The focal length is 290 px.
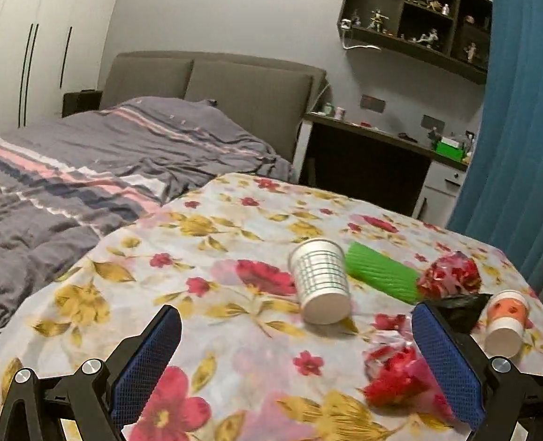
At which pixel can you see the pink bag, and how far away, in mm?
(398, 379), 186 mm

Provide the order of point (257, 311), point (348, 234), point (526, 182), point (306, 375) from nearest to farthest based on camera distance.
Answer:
point (306, 375) → point (257, 311) → point (348, 234) → point (526, 182)

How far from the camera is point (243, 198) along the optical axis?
0.58 m

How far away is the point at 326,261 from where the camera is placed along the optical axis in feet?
0.98

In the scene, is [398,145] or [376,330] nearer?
[376,330]

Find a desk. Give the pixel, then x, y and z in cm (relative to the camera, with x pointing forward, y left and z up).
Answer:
[370,155], at (159.2, -58.2, 39.2)

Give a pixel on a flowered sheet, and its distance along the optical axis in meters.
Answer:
(253,436), 0.162 meters

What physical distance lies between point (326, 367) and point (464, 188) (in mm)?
1413

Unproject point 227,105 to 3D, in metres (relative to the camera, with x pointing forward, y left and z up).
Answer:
(1.779, 0.302, 0.758)

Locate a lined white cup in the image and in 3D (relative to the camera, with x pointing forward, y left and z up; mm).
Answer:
(321,280), at (279, -49, -60)

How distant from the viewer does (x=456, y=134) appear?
1.69 meters

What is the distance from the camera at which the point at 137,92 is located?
194.6 cm

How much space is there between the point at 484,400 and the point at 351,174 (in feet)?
5.77

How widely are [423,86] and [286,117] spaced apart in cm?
102.1

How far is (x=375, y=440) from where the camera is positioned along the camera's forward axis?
16.4cm

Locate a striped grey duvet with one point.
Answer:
(65,193)

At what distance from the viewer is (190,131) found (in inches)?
61.35

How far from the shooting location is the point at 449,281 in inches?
12.41

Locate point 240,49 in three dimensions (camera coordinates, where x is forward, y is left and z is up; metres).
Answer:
(1.881, 0.262, 1.290)

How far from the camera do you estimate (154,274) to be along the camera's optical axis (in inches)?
12.16

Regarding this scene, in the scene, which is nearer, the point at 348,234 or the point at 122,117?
the point at 348,234

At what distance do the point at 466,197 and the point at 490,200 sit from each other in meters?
0.25

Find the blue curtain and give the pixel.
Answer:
(535,117)
